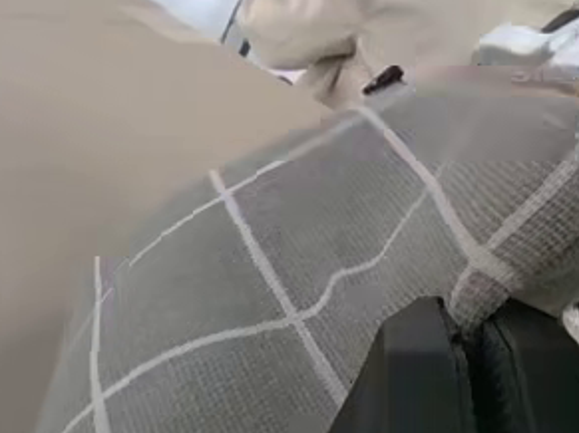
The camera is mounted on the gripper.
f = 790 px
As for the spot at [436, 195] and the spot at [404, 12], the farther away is the spot at [404, 12].
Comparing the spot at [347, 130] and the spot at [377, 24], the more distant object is the spot at [377, 24].
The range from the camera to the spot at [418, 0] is 102.6 cm.
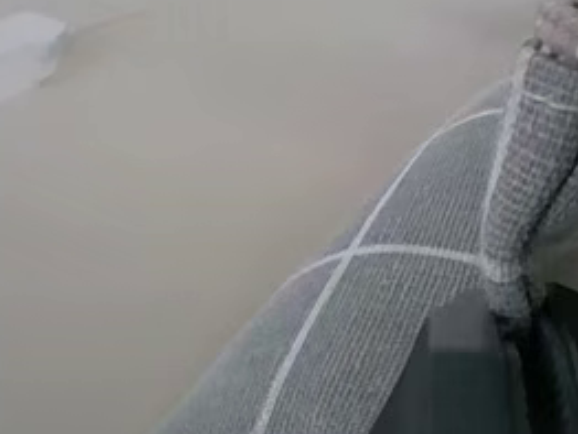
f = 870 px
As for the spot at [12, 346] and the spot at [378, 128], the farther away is the spot at [378, 128].
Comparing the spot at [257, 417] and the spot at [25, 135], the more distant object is the spot at [25, 135].
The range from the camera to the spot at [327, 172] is 24.8 cm.
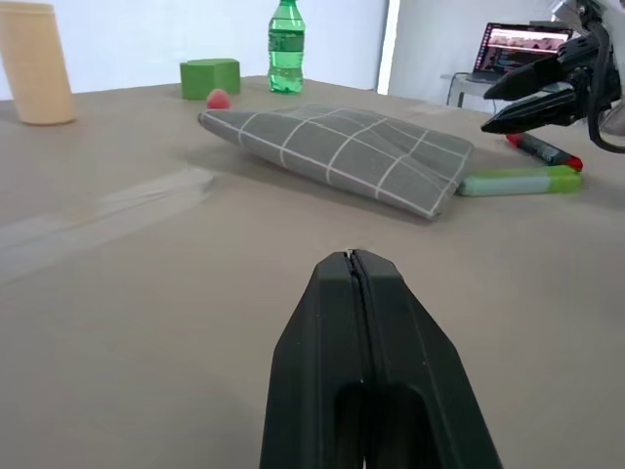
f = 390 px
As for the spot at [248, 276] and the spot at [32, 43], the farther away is the spot at [32, 43].
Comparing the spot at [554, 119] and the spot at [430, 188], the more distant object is the spot at [554, 119].
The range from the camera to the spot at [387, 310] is 6.9 cm.
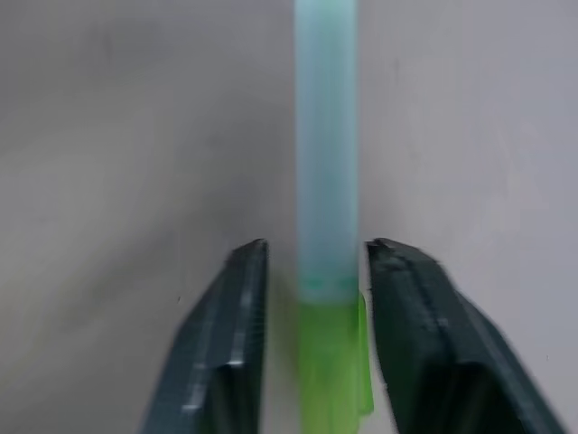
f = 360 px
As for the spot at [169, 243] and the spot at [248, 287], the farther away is the spot at [169, 243].
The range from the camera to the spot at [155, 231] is 9.7 cm.
